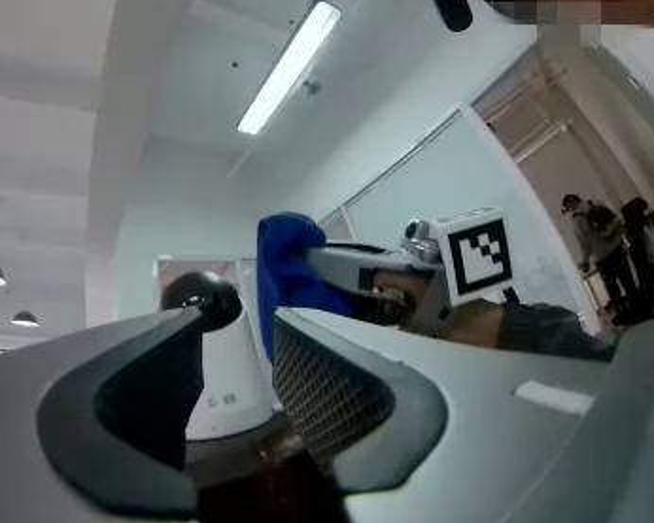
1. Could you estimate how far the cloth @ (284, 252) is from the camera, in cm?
About 25.1 cm
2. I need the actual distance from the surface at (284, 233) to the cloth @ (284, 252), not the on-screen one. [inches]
About 0.7 in
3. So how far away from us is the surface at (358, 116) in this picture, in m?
About 2.638 m
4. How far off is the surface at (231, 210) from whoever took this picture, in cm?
About 342.0 cm
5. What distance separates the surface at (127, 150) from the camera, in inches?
About 35.7 in
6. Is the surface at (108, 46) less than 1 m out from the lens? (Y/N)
Y
